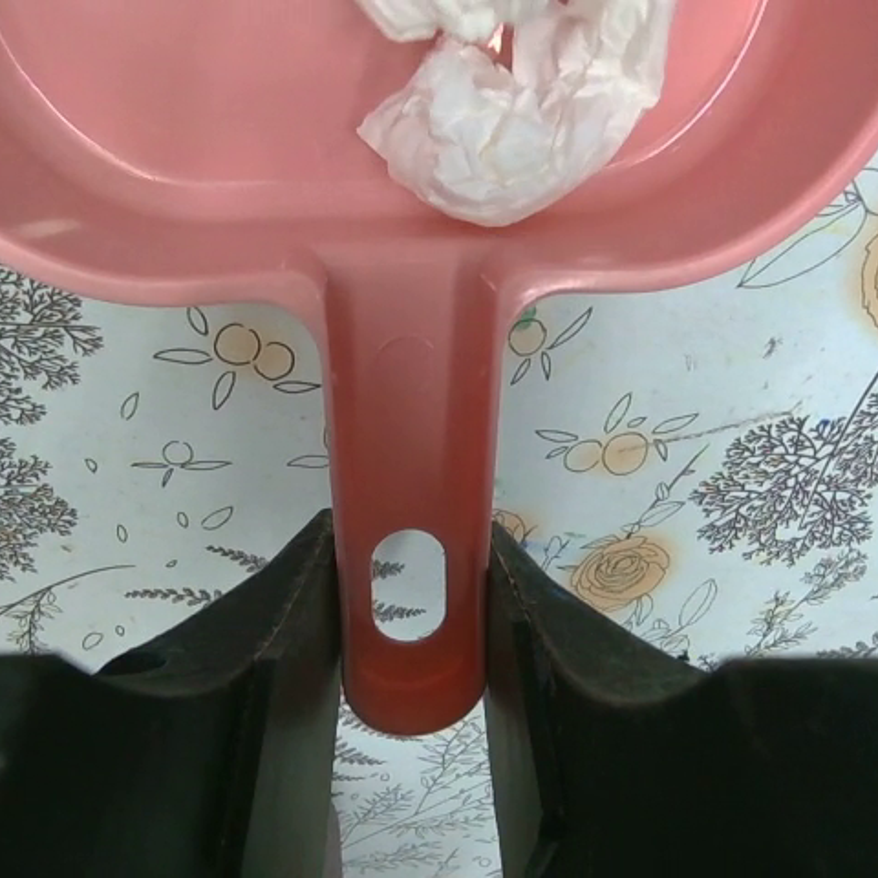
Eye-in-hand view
### Give me the range from the camera to the handle. Measure in inches.
4 inches

### please estimate depth for the pink dustpan
Measure in inches.
4 inches

### Planning a pinch grasp on the handle: how wide is it (inches)?
1 inch

